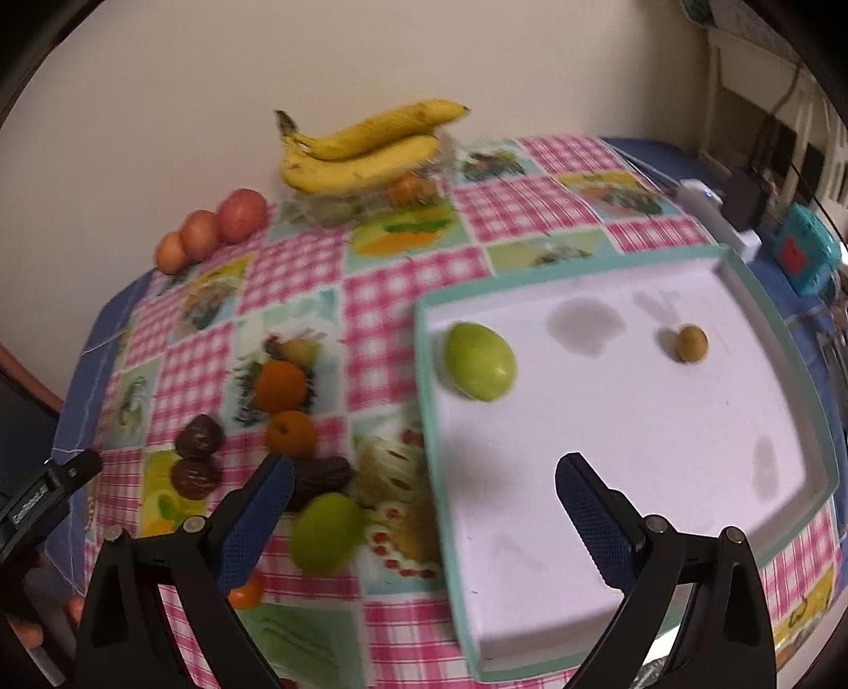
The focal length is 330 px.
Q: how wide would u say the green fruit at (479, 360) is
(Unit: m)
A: about 0.044 m
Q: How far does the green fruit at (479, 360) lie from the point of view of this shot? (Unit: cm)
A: about 17.6 cm
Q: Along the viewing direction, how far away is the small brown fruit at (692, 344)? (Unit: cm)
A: about 16.2 cm
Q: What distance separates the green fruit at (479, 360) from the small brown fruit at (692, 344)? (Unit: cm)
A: about 15.1 cm
